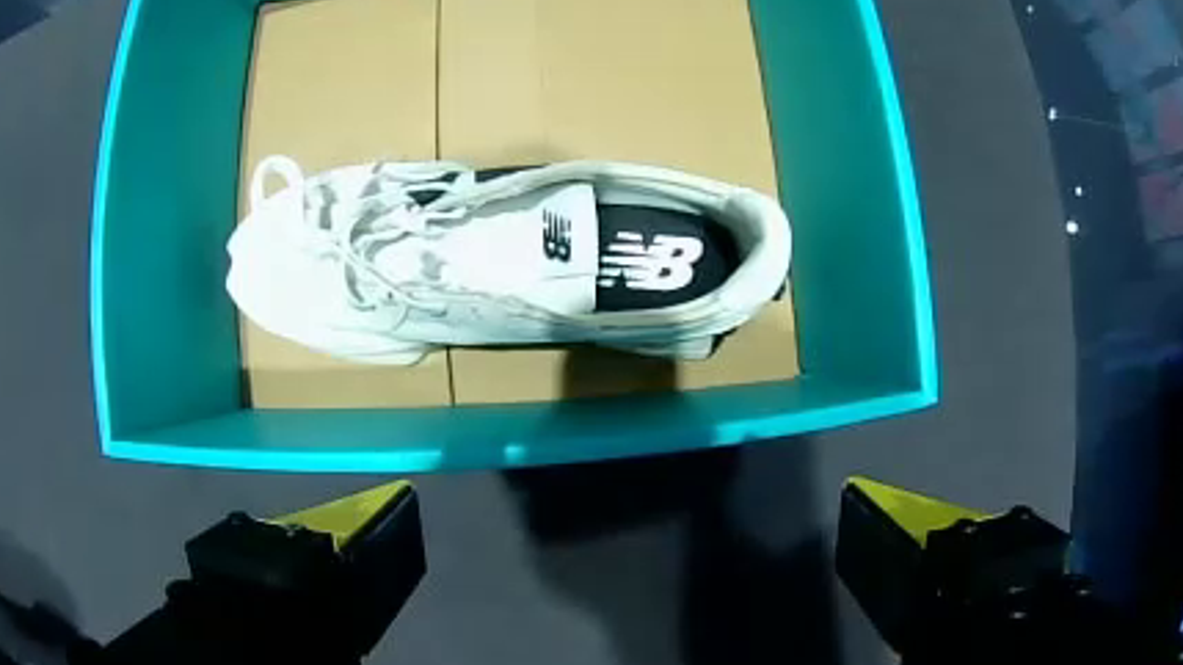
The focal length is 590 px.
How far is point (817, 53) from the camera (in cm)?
28.6
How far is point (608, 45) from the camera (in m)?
0.356
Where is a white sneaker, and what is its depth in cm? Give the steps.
Pixel: (511, 257)
Endpoints: (508, 345), (511, 168)
Span in the image = √((511 − 508)² + (345 − 168)²) = 177 px
Real span ≈ 7.5 cm
Depth = focal length × real span ÷ span in the image = 590 × 7.5 ÷ 177 = 25.0 cm
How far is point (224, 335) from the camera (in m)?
0.296
